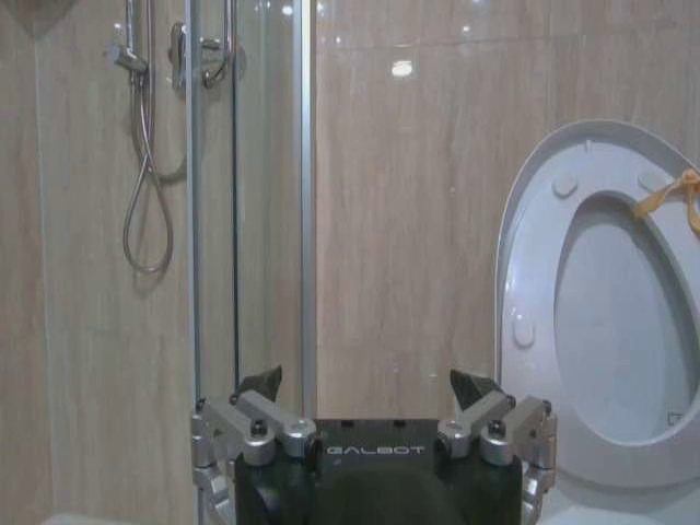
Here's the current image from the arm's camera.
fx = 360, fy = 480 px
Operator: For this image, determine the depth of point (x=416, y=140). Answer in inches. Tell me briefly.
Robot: Point (x=416, y=140) lies at roughly 36.4 in from the camera.
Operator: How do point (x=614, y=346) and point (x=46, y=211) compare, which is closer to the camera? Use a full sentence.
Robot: Looking at point (x=614, y=346) and point (x=46, y=211), what sits nearer the lens is point (x=614, y=346).
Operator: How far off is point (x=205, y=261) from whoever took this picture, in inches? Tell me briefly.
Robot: Point (x=205, y=261) appears at a camera distance of 24.0 in.
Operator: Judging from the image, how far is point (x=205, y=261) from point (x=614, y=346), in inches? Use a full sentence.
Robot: The vector from point (x=205, y=261) to point (x=614, y=346) has a length of 27.9 in.
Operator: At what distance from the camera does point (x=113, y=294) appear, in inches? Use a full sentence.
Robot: Seen from the camera, point (x=113, y=294) lies at a depth of 41.1 in.
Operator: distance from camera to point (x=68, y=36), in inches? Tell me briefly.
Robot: The scene depth at point (x=68, y=36) is 41.9 in.
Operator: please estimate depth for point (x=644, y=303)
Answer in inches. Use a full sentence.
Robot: Seen from the camera, point (x=644, y=303) lies at a depth of 23.3 in.
